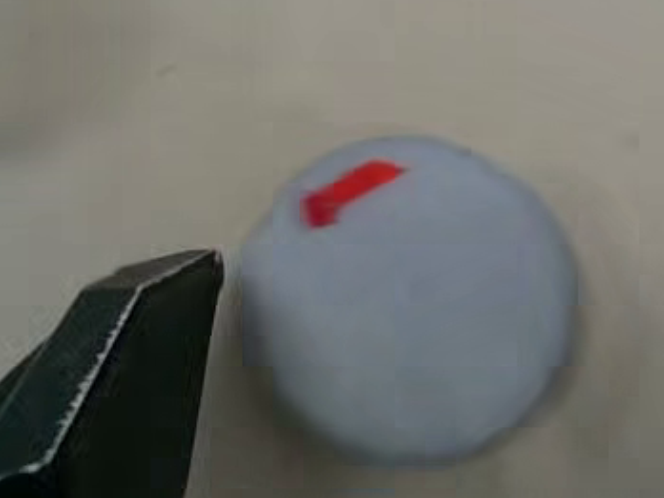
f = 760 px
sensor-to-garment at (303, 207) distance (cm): No garment in this image.
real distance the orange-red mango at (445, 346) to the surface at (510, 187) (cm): No orange-red mango visible.
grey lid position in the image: (411, 298)
